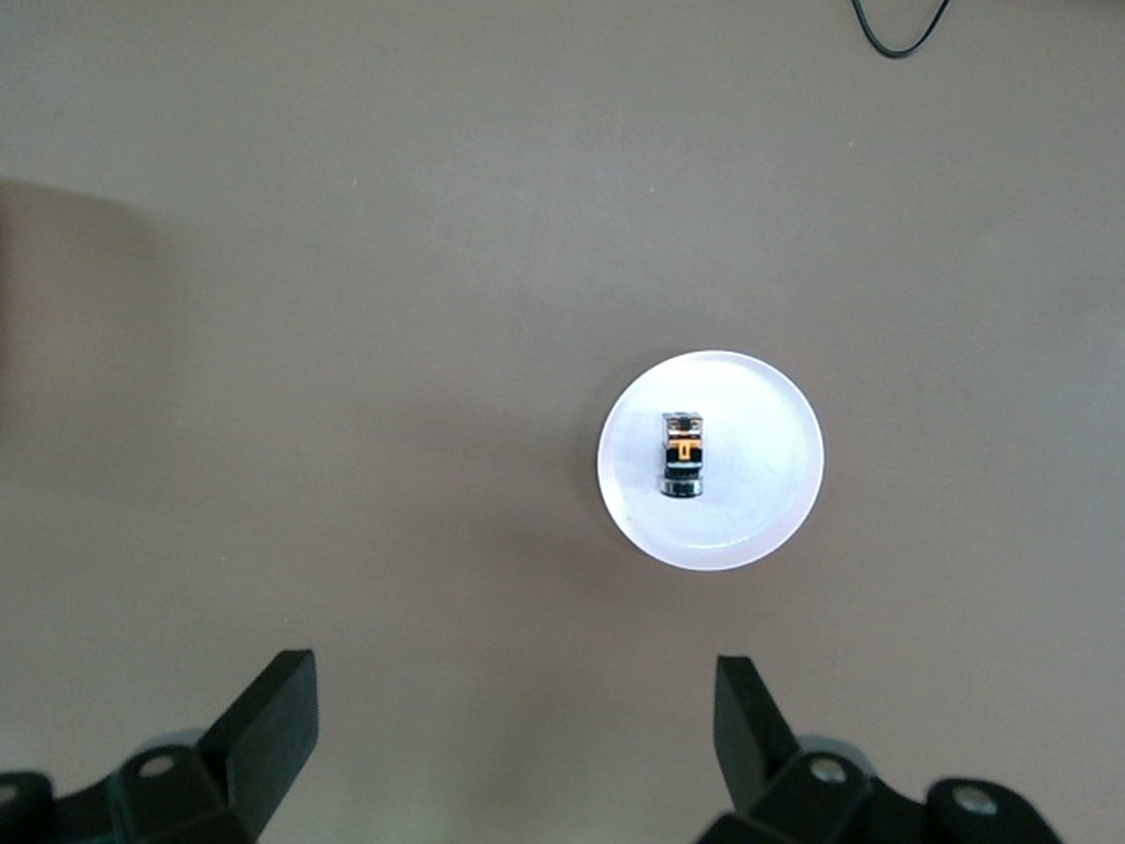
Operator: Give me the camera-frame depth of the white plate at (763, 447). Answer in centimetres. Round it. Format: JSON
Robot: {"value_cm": 57}
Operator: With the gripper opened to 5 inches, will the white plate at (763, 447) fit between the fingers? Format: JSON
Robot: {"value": false}
